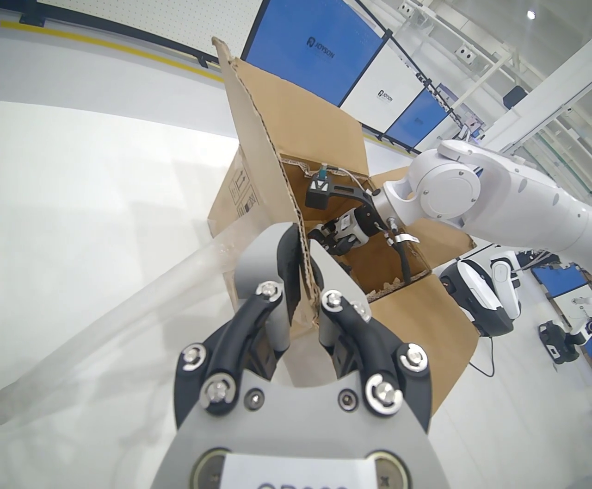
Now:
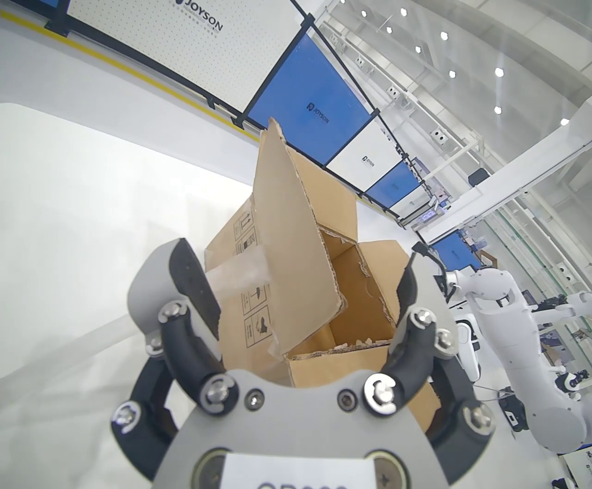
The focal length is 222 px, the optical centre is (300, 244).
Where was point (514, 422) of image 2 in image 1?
[556, 355]
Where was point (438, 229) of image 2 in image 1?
hidden
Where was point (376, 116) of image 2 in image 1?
[389, 40]
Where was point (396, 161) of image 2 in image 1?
[418, 90]
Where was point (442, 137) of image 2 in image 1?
[469, 55]
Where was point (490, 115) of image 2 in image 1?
[523, 22]
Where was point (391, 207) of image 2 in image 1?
[416, 146]
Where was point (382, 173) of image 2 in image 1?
[403, 107]
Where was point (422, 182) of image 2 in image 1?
[450, 111]
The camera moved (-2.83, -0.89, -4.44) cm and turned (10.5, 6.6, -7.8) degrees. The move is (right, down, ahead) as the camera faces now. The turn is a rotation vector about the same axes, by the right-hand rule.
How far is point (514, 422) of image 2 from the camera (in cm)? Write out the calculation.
Match in image 1: (556, 355)
Lens distortion: too large to triangulate
Depth ≈ 290.8 cm
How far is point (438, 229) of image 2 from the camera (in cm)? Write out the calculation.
Match in image 1: hidden, so can't triangulate
Depth ≈ 587.0 cm
